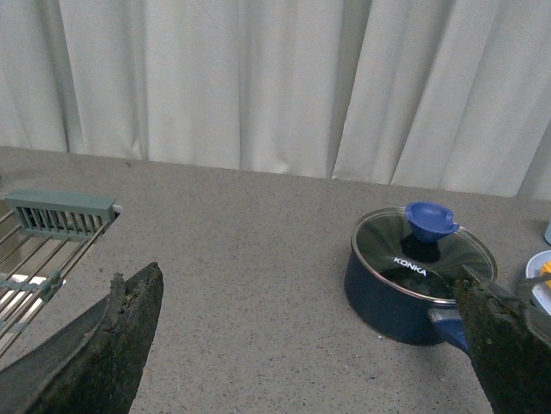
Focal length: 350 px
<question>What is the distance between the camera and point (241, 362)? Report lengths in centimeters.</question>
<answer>Estimated at 37.2 cm.</answer>
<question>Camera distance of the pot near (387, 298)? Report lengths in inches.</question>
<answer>Roughly 14.9 in.</answer>
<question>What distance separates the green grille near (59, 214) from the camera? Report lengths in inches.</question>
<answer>24.3 in or so.</answer>
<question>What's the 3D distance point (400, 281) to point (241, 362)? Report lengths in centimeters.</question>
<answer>They're about 19.0 cm apart.</answer>
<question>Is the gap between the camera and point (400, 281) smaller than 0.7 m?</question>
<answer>yes</answer>
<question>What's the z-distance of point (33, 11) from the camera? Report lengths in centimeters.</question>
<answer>Maybe 62.5 cm.</answer>
